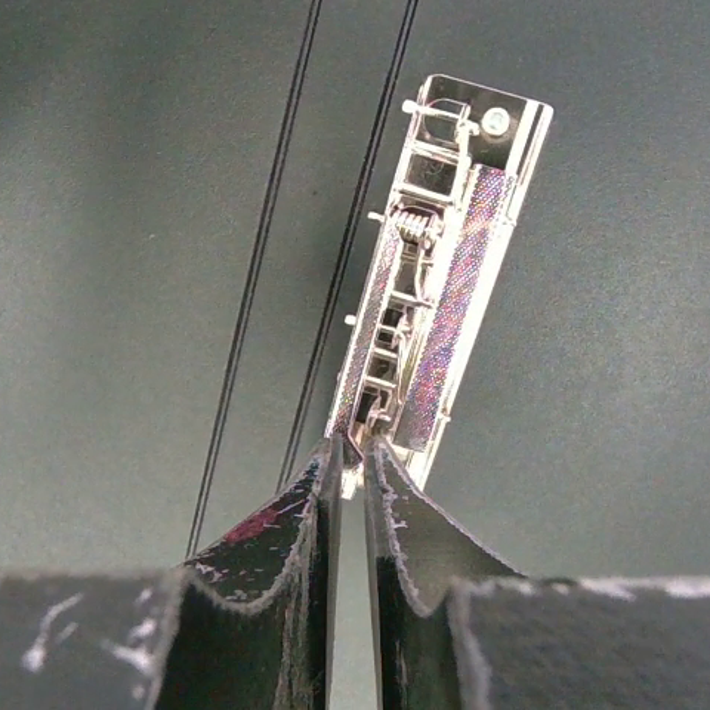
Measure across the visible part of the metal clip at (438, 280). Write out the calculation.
Physical size ≈ 2.8 cm
Opposite edges: (373, 258), (488, 297)
Size in pixels = √((488 − 373)² + (297 − 258)²) = 121 px
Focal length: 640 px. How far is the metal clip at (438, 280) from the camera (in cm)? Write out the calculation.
Distance = focal length × physical size / size in pixels = 640 × 2.8 / 121 = 14.8 cm
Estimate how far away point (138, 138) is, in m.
0.148
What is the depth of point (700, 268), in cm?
14.7
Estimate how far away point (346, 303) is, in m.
0.155
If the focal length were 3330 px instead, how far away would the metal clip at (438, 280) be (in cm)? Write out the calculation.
Distance = focal length × physical size / size in pixels = 3330 × 2.8 / 121 = 77.1 cm
